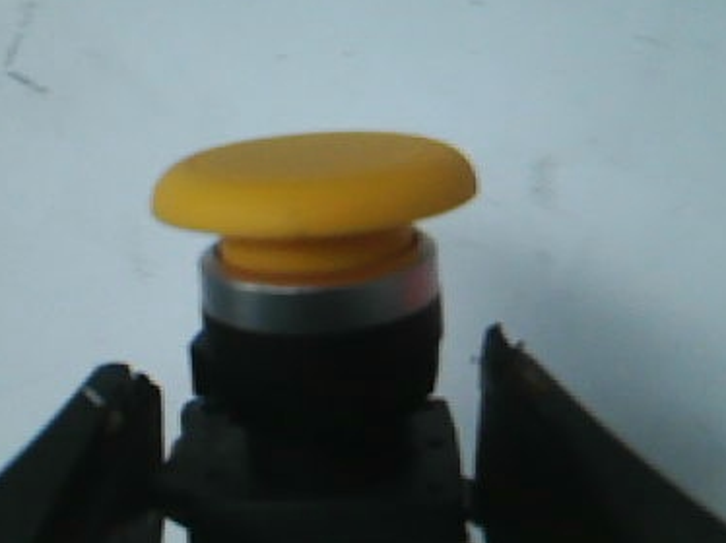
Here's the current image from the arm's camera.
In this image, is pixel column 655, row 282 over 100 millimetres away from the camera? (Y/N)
Y

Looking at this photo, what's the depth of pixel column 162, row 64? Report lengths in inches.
Pixel column 162, row 64 sits about 12.4 inches away.

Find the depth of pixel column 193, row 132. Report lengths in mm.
312 millimetres.

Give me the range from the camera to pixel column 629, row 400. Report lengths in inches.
Looks like 11.3 inches.

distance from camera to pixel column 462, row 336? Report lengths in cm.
29.6 centimetres.

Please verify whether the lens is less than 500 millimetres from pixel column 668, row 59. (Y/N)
Y

